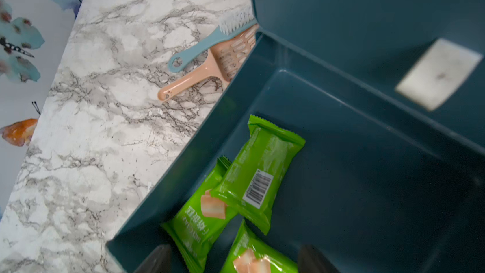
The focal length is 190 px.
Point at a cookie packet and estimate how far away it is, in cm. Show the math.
Position in the image: (246, 189)
Opposite edges: (238, 212), (282, 129)
Apparent size = √((282 - 238)² + (212 - 129)²) = 94 px
Real size ≈ 7.6 cm
Depth = focal length × real size / apparent size = 190 × 7.6 / 94 = 15.4 cm
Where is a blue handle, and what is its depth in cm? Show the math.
Position in the image: (215, 37)
Opposite edges: (168, 68), (222, 33)
Apparent size = √((222 - 168)² + (68 - 33)²) = 64 px
Real size ≈ 9.6 cm
Depth = focal length × real size / apparent size = 190 × 9.6 / 64 = 28.5 cm
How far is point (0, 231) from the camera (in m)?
0.336
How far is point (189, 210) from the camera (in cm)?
17.2
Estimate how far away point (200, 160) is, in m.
0.174
